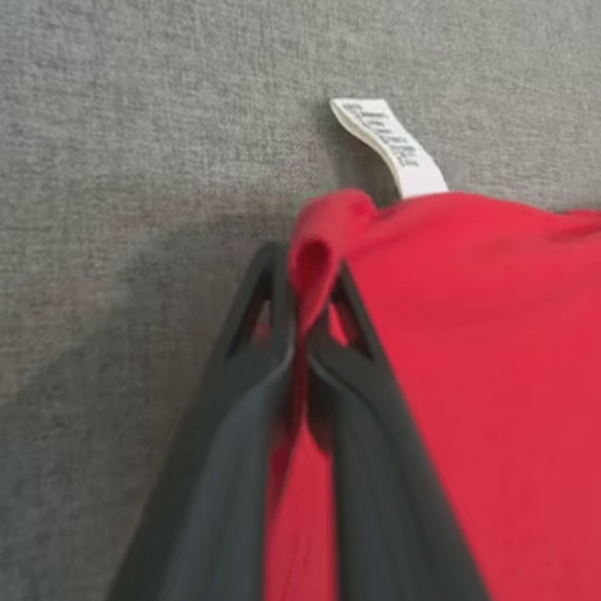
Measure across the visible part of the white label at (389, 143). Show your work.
Actual size ≈ 3.1 cm
Opposite edges: (351, 98), (431, 193)
Size in pixels = √((431 − 351)² + (193 − 98)²) = 124 px
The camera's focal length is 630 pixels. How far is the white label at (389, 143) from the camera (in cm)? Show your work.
Depth = focal length × actual size ÷ size in pixels = 630 × 3.1 ÷ 124 = 15.8 cm
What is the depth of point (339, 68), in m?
0.151
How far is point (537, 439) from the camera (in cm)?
18.3
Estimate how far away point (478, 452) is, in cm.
16.7
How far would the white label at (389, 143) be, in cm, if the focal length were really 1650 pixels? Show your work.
Depth = focal length × actual size ÷ size in pixels = 1650 × 3.1 ÷ 124 = 41.2 cm
